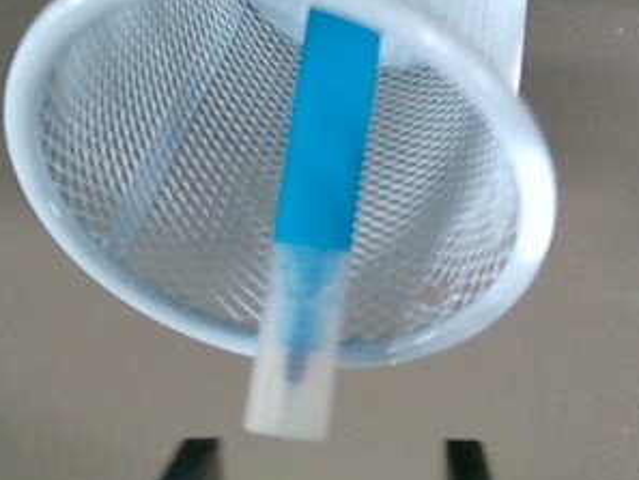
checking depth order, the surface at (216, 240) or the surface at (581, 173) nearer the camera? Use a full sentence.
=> The nearer to the camera, of the surface at (216, 240) and the surface at (581, 173), is the surface at (216, 240).
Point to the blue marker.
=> (325, 147)
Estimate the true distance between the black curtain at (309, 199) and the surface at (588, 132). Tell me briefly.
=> The camera can't see the black curtain from here.
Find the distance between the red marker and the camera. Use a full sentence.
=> I can't answer that: there isn't a red marker in the photo.
